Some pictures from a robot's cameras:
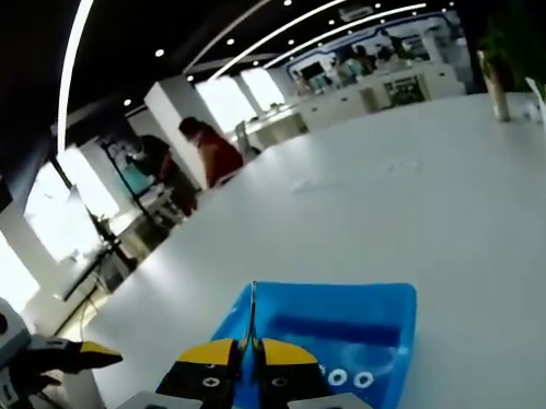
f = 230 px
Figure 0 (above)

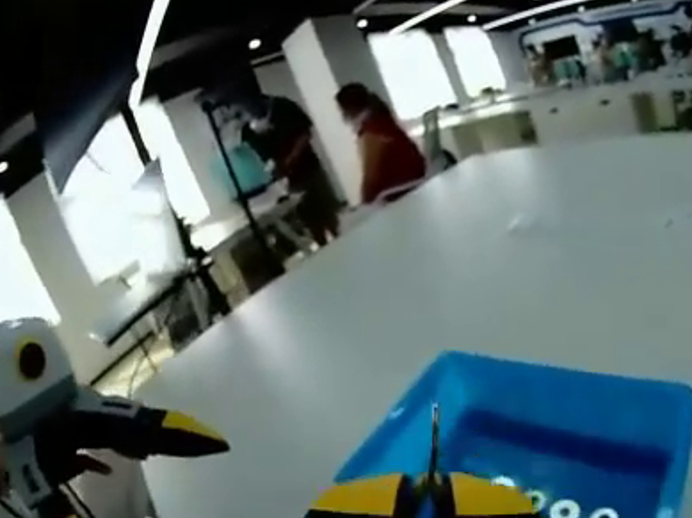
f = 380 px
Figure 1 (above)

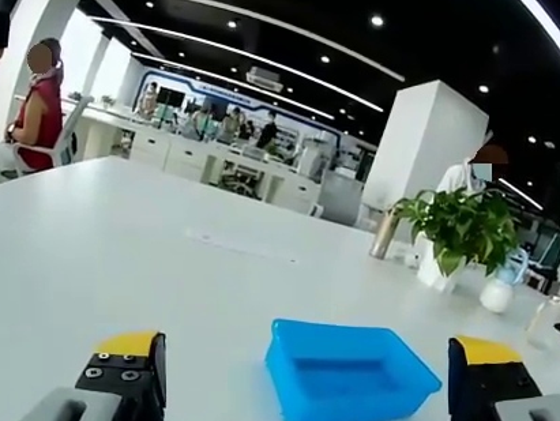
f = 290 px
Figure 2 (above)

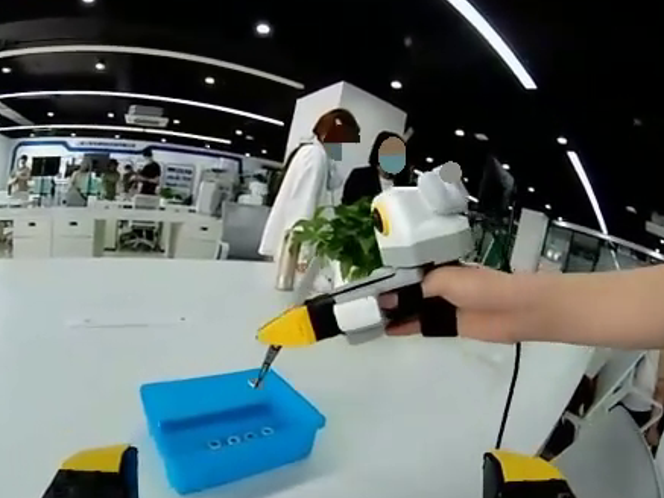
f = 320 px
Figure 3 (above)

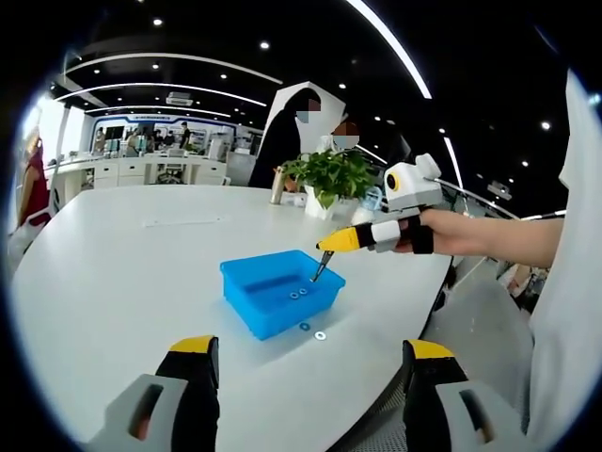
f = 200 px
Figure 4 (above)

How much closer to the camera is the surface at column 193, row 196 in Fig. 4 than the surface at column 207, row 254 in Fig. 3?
197 centimeters
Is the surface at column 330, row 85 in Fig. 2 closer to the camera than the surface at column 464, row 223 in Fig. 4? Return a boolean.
false
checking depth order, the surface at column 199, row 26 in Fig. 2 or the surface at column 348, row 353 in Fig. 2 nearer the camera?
the surface at column 348, row 353 in Fig. 2
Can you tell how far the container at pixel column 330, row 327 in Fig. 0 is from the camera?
approx. 20 centimeters
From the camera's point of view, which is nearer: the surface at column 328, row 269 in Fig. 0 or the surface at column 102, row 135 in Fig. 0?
the surface at column 328, row 269 in Fig. 0
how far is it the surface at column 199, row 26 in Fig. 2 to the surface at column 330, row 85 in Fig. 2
approx. 261 centimeters
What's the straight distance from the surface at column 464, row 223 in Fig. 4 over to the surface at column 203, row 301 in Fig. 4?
approx. 38 centimeters
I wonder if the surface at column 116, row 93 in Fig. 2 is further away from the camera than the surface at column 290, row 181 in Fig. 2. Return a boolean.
true
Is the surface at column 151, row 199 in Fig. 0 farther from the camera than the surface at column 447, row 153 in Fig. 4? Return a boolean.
false
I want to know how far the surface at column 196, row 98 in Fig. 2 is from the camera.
approx. 540 centimeters
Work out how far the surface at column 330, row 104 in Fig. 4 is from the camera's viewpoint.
approx. 297 centimeters
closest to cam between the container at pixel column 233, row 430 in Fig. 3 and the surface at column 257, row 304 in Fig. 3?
the container at pixel column 233, row 430 in Fig. 3
